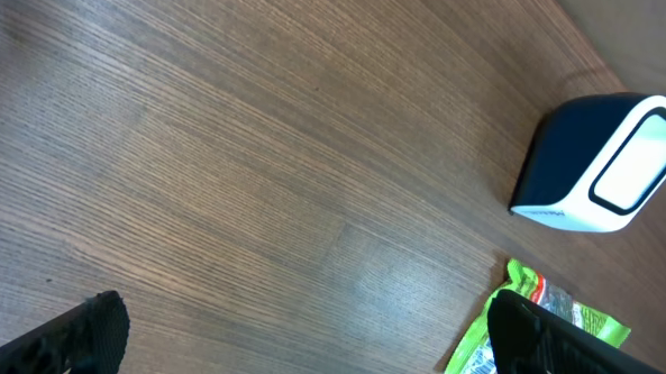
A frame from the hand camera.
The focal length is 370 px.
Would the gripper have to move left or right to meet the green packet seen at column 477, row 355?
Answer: right
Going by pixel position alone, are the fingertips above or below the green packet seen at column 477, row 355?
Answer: above
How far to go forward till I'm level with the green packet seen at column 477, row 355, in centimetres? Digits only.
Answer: 15.8
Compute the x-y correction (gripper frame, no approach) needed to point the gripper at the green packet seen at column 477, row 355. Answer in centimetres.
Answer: right: 15.5 and down: 21.7
